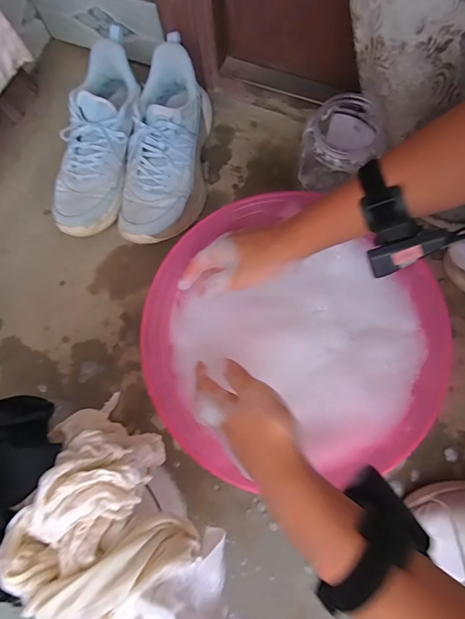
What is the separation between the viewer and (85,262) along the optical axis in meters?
0.578

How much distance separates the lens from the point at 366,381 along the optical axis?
0.433 metres

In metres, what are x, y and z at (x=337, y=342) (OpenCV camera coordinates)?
(0.130, 0.041, 0.457)

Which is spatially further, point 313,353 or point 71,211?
point 71,211

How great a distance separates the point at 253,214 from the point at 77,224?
0.259 meters

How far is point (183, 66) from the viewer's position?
521 mm

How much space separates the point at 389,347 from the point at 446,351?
0.207 ft

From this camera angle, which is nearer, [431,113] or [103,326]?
[431,113]

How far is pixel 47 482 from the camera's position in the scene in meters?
0.235

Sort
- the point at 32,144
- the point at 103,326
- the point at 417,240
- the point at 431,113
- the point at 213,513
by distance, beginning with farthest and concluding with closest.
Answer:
1. the point at 32,144
2. the point at 103,326
3. the point at 213,513
4. the point at 431,113
5. the point at 417,240

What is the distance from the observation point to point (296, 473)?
274 mm

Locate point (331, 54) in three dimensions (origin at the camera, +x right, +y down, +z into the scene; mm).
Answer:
(141, -362, 522)

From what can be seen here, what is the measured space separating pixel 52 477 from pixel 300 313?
0.329m

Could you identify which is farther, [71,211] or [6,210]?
[6,210]

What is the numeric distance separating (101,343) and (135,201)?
215 millimetres

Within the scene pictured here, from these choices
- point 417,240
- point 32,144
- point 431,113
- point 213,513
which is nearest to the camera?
point 417,240

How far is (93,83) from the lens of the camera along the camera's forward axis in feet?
1.864

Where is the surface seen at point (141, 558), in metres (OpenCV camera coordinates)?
(-0.057, 0.155, 0.230)

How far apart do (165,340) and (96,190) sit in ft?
0.835

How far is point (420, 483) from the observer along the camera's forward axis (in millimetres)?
488

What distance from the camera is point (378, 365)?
0.436 metres

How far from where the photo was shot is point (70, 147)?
1.754 feet

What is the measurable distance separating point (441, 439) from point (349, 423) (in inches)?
6.59
